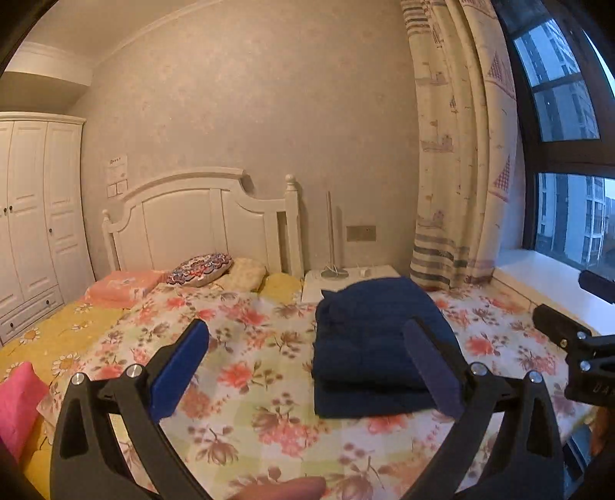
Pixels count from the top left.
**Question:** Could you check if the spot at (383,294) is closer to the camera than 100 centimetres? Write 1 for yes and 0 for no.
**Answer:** 1

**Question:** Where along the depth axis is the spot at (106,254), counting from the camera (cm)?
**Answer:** 143 centimetres

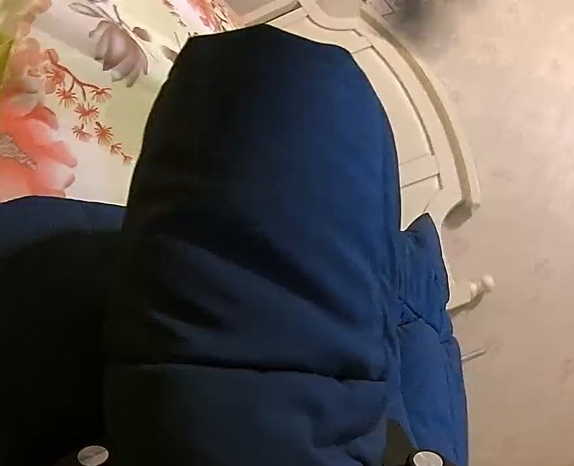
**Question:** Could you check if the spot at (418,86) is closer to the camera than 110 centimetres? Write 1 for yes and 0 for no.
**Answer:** 0

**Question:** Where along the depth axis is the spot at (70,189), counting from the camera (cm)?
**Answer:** 17 centimetres

